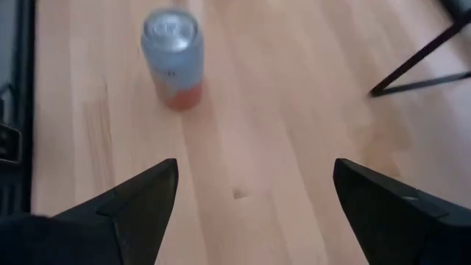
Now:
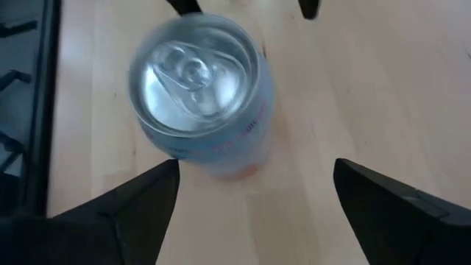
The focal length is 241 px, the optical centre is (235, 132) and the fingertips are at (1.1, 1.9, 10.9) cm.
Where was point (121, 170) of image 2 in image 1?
[96, 99]
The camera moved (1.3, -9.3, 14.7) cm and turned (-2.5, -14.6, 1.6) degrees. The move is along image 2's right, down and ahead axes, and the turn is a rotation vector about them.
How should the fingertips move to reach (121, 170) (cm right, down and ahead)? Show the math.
In image 1: (96, 99)
Lens distortion: small
Corrected for the turn = (96, 99) rotated by (2.5, 14.6, -1.6) degrees = (167, 95)
Disparity in y = 95 − 170 = -75 px
Pixels from centre = 95 − 132 = -37 px
Depth = (focal length × move down − pixels from centre × move ahead) ÷ disparity = (241 × (-9.3) − (-37) × 14.7) ÷ (-75) = (-2241.3 − (-543.9)) ÷ (-75) = -1697.4 ÷ (-75) = 22.6 cm
Right of the camera ≈ -10.9 cm
Down from the camera ≈ 3.6 cm
From the fingertips = (right, down, depth) − fingertips = (-10.9, 3.6, 22.6) − (1.1, 1.9, 10.9) = (-12.0, 1.7, 11.7) cm
Would closing now pinch that exact spot? no
